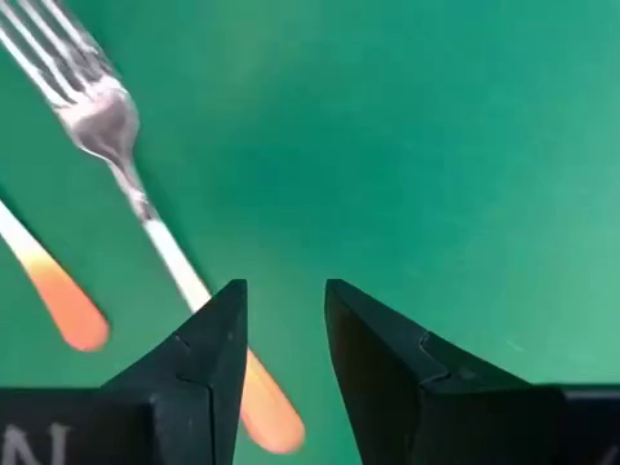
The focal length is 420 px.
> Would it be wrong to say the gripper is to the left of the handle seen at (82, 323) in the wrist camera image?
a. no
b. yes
b
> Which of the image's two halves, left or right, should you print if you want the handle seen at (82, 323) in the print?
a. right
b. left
b
